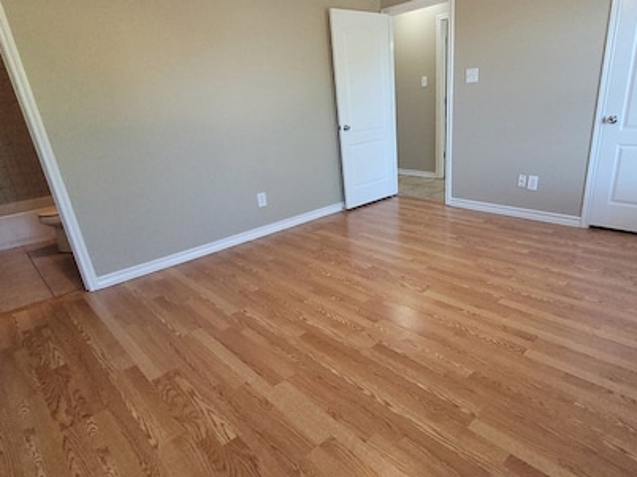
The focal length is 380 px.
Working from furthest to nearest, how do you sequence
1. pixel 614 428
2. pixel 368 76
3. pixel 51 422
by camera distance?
1. pixel 368 76
2. pixel 51 422
3. pixel 614 428

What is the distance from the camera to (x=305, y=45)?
3.81 m

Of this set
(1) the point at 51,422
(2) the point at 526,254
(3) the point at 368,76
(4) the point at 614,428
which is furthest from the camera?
(3) the point at 368,76

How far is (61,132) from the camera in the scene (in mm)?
2834

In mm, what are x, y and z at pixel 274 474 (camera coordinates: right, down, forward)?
(-143, 851, 1357)

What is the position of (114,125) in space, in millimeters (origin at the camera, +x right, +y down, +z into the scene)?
(-1411, -786, 3014)

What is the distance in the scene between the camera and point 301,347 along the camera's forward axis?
205 cm

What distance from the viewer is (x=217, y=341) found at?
222 centimetres

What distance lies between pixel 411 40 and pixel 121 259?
4720mm

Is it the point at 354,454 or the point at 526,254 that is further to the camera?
the point at 526,254

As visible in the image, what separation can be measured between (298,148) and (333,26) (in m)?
1.20

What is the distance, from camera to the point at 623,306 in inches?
78.3

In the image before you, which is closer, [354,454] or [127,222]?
[354,454]

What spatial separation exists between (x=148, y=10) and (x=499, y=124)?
3.05m

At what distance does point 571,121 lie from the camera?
3.09 meters

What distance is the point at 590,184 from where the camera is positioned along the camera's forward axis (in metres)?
3.06

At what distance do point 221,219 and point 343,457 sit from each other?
2.64m

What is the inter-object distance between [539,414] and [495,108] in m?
3.04

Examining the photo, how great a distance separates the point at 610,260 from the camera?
2534mm

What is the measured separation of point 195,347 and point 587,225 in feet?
10.9

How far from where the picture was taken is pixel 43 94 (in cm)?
275

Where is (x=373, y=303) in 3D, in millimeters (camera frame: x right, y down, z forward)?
(371, 424, 2393)

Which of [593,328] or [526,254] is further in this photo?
[526,254]
